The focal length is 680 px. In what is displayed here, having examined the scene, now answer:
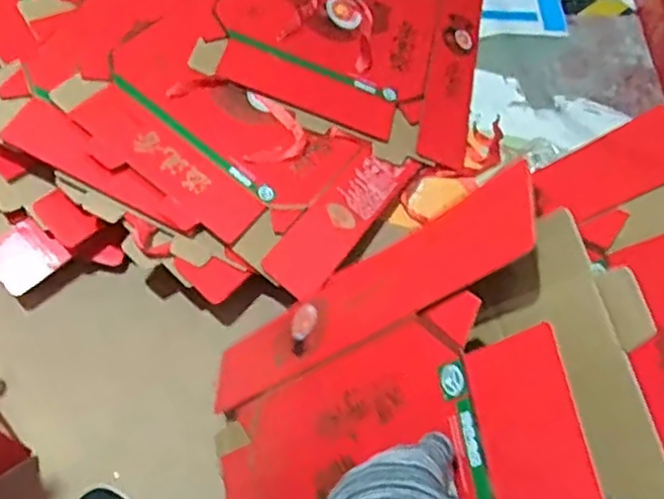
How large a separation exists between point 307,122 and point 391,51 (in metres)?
0.231

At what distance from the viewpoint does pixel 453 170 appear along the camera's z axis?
1.039 m

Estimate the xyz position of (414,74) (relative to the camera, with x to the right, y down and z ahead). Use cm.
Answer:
(13.2, -28.4, 110.3)

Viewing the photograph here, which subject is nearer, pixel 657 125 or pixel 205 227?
pixel 657 125

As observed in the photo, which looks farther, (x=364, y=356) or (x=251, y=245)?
(x=251, y=245)

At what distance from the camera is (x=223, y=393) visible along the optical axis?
793 mm

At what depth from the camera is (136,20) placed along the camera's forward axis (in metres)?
0.991

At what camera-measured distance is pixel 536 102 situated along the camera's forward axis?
126.6cm

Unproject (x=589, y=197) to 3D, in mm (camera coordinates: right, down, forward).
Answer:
(238, -48, 640)

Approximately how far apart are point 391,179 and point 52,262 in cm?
48.6

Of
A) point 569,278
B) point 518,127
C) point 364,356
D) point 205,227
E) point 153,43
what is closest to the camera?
point 569,278

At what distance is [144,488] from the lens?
787mm

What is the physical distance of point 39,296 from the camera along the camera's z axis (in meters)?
0.902

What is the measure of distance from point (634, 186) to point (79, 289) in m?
0.680

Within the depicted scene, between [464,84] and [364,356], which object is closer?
[364,356]

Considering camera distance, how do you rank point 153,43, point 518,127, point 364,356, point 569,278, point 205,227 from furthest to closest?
1. point 518,127
2. point 153,43
3. point 205,227
4. point 364,356
5. point 569,278

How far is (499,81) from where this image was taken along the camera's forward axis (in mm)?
1148

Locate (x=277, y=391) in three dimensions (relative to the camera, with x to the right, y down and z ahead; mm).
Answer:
(-56, 142, 687)

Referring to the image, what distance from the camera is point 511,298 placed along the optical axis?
497mm

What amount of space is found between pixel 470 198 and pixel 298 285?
1.259 feet

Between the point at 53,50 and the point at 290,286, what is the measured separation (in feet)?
1.596

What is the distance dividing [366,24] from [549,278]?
30.41 inches

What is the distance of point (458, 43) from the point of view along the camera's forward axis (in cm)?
118.6
